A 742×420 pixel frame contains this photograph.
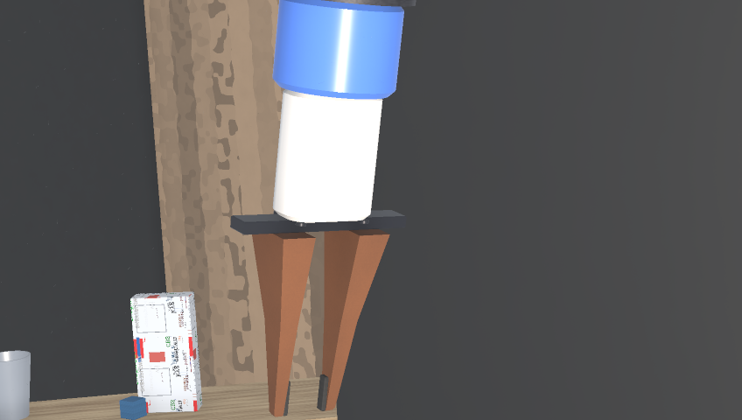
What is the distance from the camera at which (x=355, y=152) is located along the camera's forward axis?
2.059 feet

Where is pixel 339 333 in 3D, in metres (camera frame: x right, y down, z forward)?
(-0.015, 0.060, 0.656)

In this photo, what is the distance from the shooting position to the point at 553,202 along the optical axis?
0.710m

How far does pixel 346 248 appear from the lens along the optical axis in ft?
2.125

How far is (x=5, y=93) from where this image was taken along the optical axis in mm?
3747

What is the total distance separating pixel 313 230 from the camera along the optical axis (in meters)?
0.634

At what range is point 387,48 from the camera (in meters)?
0.608

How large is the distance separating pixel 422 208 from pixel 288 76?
167 mm

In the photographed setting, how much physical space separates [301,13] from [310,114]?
4.5cm

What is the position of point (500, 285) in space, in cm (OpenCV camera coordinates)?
(7.0, 4.1, 73.3)

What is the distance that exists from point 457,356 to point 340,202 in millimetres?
162

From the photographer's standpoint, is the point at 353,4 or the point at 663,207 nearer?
the point at 353,4

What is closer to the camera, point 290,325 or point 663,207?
point 290,325

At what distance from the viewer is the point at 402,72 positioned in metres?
0.745

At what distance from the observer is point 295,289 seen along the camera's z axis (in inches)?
24.82

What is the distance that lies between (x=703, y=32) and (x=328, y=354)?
0.783ft

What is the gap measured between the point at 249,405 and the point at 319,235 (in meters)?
1.708

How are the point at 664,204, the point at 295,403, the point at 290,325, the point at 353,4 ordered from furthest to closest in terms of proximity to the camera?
the point at 295,403 > the point at 664,204 > the point at 290,325 > the point at 353,4

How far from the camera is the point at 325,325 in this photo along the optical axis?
2.183 ft

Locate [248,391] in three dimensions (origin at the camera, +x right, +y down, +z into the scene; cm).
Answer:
(-20.0, 29.6, 222.3)

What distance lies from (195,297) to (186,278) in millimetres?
66

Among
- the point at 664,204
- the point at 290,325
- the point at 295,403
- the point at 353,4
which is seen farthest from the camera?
the point at 295,403
